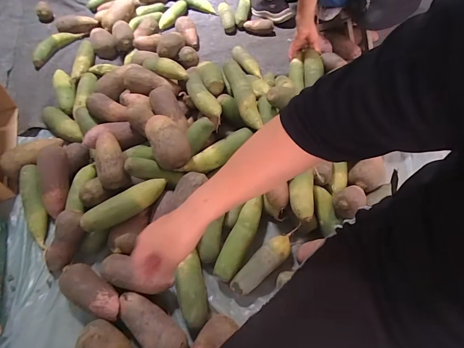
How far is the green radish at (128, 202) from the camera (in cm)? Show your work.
Edge pixels: (80, 226), (166, 181)
Actual size ≈ 21.9 cm
Size in pixels = √((166 - 80)² + (226 - 181)²) = 97 px
Focal length ≈ 300 px
Depth = focal length × actual size / size in pixels = 300 × 21.9 / 97 = 67.7 cm
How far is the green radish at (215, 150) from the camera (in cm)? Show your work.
Edge pixels: (180, 171), (249, 129)
Actual size ≈ 20.7 cm
Size in pixels = √((249 - 180)² + (171 - 129)²) = 81 px
Depth = focal length × actual size / size in pixels = 300 × 20.7 / 81 = 76.7 cm
